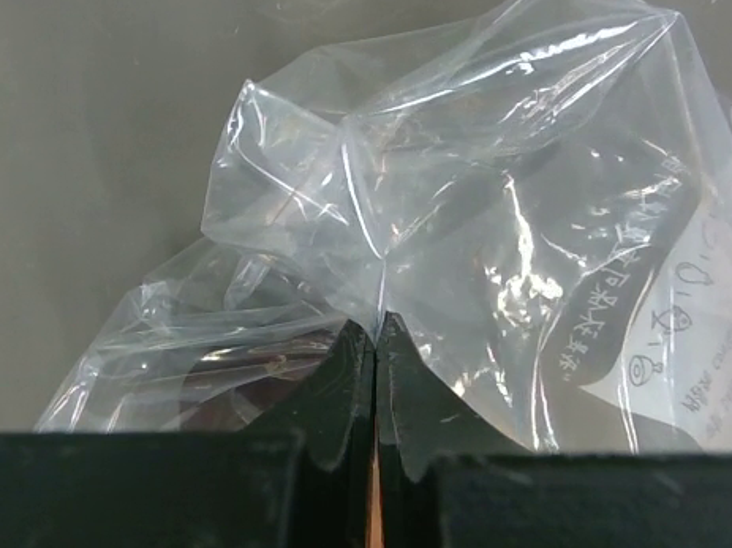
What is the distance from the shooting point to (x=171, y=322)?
0.17 metres

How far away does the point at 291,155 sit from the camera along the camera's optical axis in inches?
6.86

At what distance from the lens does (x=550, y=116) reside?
0.20m

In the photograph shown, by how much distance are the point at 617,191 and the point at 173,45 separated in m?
0.15

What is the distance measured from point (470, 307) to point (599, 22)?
10.4cm

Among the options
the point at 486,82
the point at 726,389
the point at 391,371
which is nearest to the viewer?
the point at 391,371

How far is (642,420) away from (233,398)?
0.16 m

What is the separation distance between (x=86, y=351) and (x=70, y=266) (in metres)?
0.02

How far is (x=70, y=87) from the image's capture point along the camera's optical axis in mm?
158

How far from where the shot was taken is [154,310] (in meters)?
0.17

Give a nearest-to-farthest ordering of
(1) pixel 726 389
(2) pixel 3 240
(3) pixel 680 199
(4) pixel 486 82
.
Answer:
1. (2) pixel 3 240
2. (4) pixel 486 82
3. (3) pixel 680 199
4. (1) pixel 726 389

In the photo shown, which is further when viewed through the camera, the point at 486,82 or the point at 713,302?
the point at 713,302

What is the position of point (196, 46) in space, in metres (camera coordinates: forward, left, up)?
(0.165, 0.046, 0.062)

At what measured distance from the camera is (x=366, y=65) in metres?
0.18

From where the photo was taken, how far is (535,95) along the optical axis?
0.643 ft

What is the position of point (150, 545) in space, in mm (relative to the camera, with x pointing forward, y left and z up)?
(32, 11, -14)

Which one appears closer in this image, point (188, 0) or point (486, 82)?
point (188, 0)

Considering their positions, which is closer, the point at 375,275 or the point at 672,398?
the point at 375,275

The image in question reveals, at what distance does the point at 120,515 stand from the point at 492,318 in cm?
18.1

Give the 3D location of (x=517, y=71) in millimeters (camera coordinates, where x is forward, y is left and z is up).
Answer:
(193, -48, 64)

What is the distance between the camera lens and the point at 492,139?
0.19 meters

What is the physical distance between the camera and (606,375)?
22.4 centimetres

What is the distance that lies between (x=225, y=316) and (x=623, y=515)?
15.1 cm
